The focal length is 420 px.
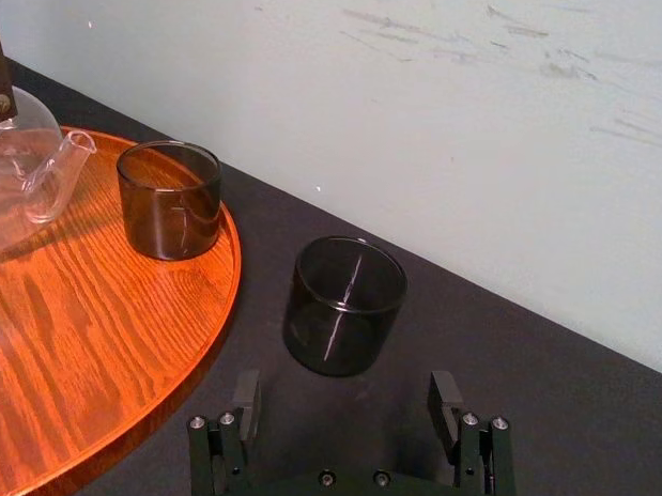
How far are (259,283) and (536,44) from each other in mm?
242

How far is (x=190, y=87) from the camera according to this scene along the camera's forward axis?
16.74 inches

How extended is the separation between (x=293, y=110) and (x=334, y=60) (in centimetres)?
6.0

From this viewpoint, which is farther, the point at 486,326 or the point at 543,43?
the point at 486,326

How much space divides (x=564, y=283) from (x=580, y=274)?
14 millimetres

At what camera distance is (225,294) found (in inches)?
11.12

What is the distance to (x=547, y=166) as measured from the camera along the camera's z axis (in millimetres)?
297

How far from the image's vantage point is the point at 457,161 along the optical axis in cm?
32.7

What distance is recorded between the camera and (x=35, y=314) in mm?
241

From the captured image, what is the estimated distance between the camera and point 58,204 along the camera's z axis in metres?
0.266

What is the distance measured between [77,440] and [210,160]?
0.631ft

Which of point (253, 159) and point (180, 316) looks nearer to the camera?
point (180, 316)

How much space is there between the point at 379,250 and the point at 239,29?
24.4 cm

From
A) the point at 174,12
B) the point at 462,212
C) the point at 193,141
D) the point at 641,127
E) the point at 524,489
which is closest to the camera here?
the point at 524,489

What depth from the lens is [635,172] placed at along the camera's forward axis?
27.3cm

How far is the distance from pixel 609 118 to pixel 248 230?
27.0 cm

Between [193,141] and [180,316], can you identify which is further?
[193,141]

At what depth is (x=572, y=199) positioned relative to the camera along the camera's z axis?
0.979ft

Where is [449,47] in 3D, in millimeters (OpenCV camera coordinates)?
(82, -139, 293)

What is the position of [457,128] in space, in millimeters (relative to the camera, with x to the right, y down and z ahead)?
(94, -89, 316)

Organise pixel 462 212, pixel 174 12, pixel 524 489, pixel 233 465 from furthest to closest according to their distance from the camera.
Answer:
pixel 174 12 → pixel 462 212 → pixel 524 489 → pixel 233 465

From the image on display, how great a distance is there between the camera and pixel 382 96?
33.3 cm

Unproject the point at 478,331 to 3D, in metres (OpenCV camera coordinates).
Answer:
(0.110, 0.063, 0.311)
